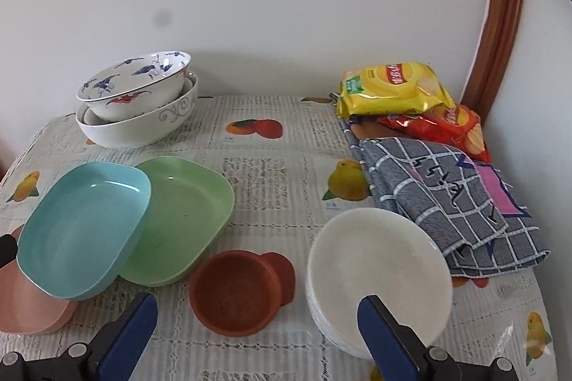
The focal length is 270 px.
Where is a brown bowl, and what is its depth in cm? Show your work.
Location: (235, 291)
Edges: (197, 318), (273, 268)
Size in the image = sqrt((273 - 197)**2 + (318 - 268)**2) = 91 px
True size ~ 7.0 cm
Depth = focal length * true size / size in the image = 270 * 7.0 / 91 = 20.8 cm
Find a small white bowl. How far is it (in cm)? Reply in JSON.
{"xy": [139, 131], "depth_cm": 30.1}
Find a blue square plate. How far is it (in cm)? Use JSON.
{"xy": [84, 228], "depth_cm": 22.9}
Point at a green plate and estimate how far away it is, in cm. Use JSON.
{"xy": [192, 199], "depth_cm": 29.0}
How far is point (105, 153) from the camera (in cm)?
35.0
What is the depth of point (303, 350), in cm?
19.7
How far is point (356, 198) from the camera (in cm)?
29.7
